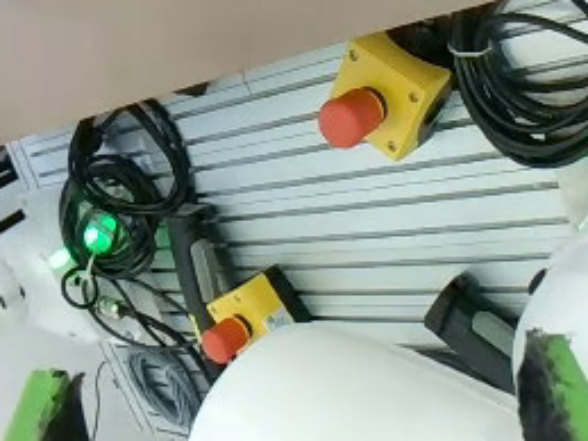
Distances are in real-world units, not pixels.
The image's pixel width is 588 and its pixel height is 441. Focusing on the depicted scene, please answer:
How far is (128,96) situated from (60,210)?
0.358 m

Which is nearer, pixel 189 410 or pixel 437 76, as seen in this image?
pixel 437 76

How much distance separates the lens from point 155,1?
0.593 meters

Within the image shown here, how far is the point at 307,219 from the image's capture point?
31.57 inches

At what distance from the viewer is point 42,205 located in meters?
1.053

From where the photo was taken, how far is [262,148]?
79.7 cm

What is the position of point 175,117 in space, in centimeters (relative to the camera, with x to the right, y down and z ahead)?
(-12.5, -10.8, 86.1)

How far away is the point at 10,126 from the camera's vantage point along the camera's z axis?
823 millimetres

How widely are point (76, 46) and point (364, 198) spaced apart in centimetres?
28.8

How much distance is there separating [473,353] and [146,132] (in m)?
0.434

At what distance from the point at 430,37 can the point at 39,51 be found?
1.190 ft

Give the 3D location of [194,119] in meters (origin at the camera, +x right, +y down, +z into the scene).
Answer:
(-0.104, -0.104, 0.845)

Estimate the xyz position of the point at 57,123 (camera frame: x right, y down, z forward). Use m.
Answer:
(-0.224, -0.089, 0.758)

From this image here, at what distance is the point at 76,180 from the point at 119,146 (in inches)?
2.63

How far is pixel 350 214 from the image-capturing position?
2.501 ft

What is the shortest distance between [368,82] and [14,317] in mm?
588

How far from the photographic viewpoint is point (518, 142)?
1.852 ft

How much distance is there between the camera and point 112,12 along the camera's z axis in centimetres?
63.1

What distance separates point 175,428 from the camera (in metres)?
1.153
